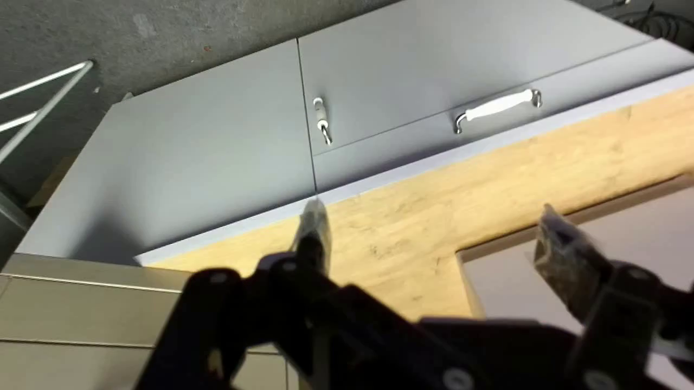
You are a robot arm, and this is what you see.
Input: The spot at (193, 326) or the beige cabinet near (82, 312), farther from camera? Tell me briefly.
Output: That would be the beige cabinet near (82, 312).
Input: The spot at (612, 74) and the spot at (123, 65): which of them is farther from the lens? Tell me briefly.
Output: The spot at (123, 65) is further.
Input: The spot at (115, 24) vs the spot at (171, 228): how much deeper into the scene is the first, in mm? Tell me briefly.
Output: 511 mm behind.
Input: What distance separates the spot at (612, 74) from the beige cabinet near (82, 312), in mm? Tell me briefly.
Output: Roughly 839 mm.
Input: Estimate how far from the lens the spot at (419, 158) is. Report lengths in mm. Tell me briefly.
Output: The spot at (419, 158) sits about 605 mm away.
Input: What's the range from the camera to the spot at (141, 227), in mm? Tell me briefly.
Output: The camera is 714 mm from the spot at (141, 227).
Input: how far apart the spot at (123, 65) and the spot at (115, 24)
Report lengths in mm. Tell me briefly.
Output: The distance is about 125 mm.
